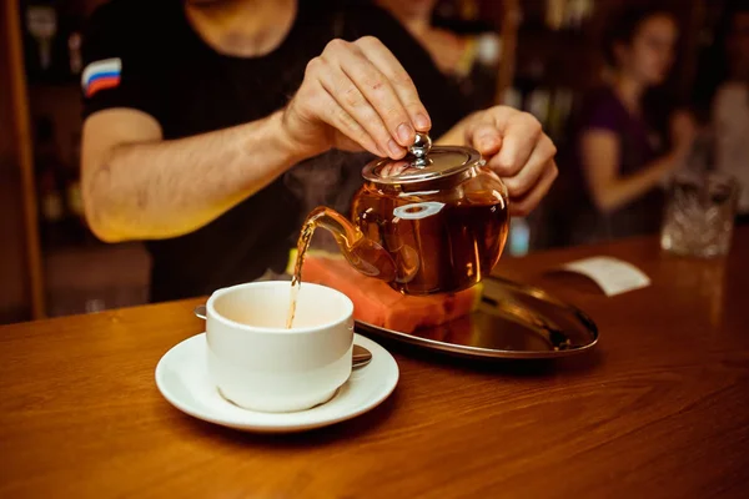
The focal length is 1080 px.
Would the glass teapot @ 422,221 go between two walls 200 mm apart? yes
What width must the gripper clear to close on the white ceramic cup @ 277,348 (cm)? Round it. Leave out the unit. 9
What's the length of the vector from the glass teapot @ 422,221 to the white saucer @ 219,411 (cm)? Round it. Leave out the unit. 19
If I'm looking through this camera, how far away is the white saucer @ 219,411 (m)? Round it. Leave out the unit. 0.68
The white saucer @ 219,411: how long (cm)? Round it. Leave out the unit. 15
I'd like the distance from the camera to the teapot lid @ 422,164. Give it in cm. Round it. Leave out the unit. 76
